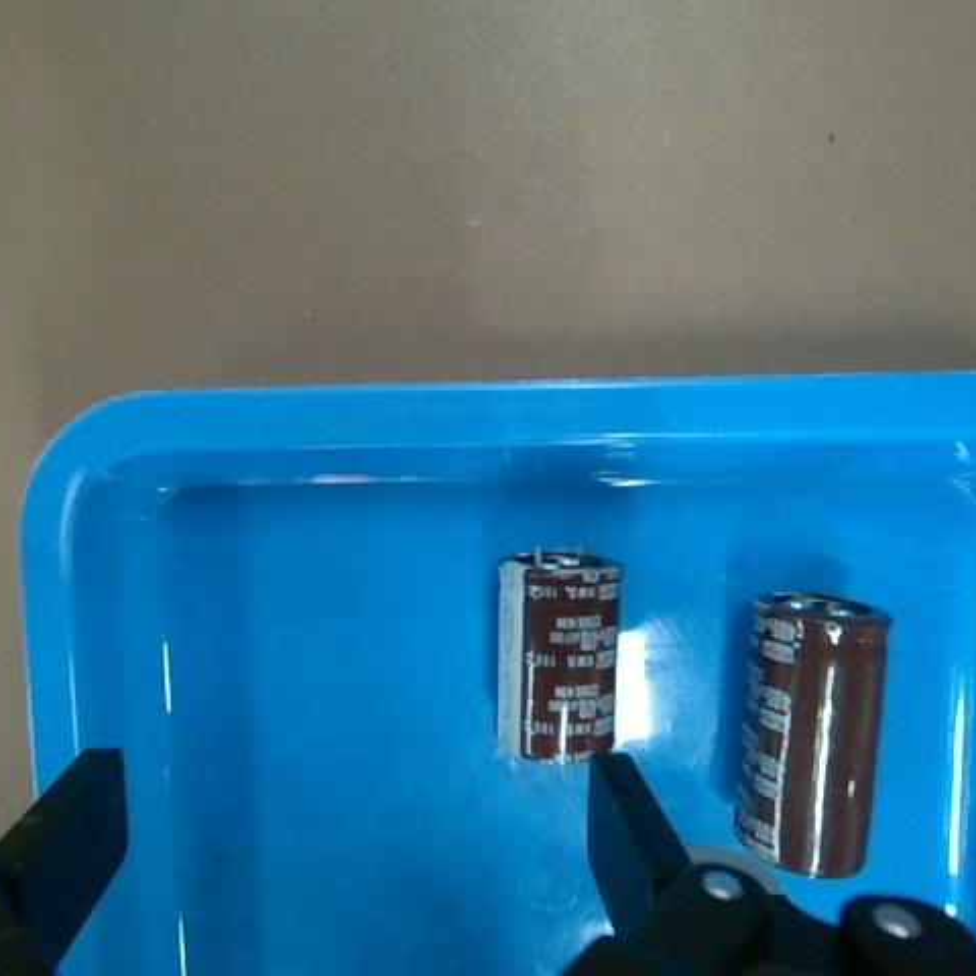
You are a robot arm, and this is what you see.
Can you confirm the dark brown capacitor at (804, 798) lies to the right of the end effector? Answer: yep
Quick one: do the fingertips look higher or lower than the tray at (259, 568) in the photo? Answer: lower
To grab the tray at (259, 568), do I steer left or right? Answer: left
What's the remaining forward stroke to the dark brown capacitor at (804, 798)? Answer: 0.6 inches
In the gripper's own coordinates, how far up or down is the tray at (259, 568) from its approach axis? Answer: up: 1.5 inches
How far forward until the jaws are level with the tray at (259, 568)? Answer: 2.2 inches
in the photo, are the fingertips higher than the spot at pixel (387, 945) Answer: yep
